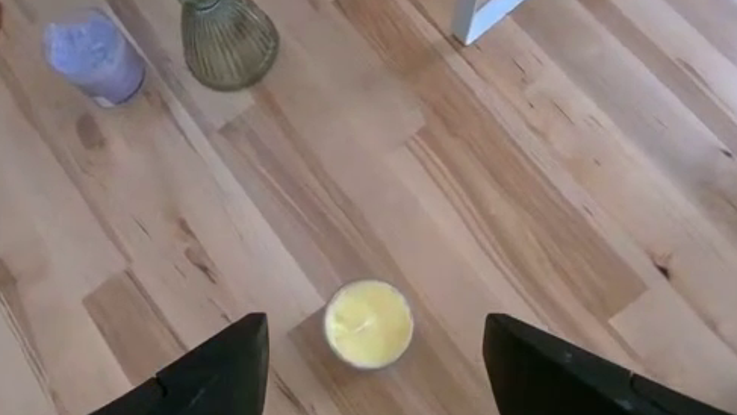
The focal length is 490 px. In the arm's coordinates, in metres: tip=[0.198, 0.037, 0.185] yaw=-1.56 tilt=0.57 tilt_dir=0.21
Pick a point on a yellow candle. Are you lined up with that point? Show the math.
Yellow candle: pixel (368, 321)
Going straight down, the gripper lands at: (398, 342)
Error right in the image ~ -0.016 m
Error up in the image ~ 0.011 m
Image right, in the arm's axes = (cos(yaw), sin(yaw)) = (cos(-1.56), sin(-1.56)) = (0.011, -1.000)
Image up, in the arm's axes = (-sin(yaw), cos(yaw)) = (1.000, 0.011)
Move = error right * image right + error up * image up = -0.016 * (0.011, -1.000) + 0.011 * (1.000, 0.011) = (0.011, 0.016) m
Goal = tip + move = (0.198, 0.037) + (0.011, 0.016) = (0.209, 0.053) m
Distance to move = sqrt(0.011**2 + 0.016**2) = 0.019 m
Lined up (within 0.02 m)? 0.019 < 0.02, so yes
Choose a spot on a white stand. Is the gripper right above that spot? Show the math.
White stand: pixel (492, 11)
Going straight down, the gripper lands at: (398, 342)
Error right in the image ~ 0.070 m
Error up in the image ~ 0.229 m
Image right, in the arm's axes = (cos(yaw), sin(yaw)) = (cos(-1.56), sin(-1.56)) = (0.011, -1.000)
Image up, in the arm's axes = (-sin(yaw), cos(yaw)) = (1.000, 0.011)
Move = error right * image right + error up * image up = 0.070 * (0.011, -1.000) + 0.229 * (1.000, 0.011) = (0.230, -0.067) m
Goal = tip + move = (0.198, 0.037) + (0.230, -0.067) = (0.428, -0.030) m
Distance to move = sqrt(0.230**2 + (-0.067)**2) = 0.240 m
Lined up (within 0.02 m)? 0.240 >= 0.02, so no
